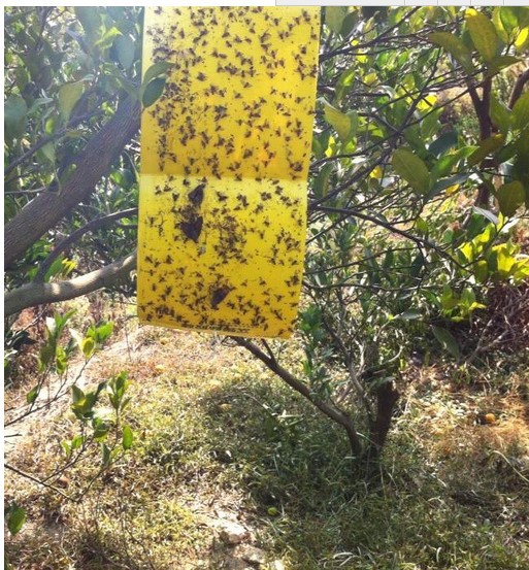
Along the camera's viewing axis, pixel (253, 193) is 93.2 cm out.
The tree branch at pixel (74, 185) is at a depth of 103.2 cm.
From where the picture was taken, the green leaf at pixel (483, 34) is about 97.1 cm away.
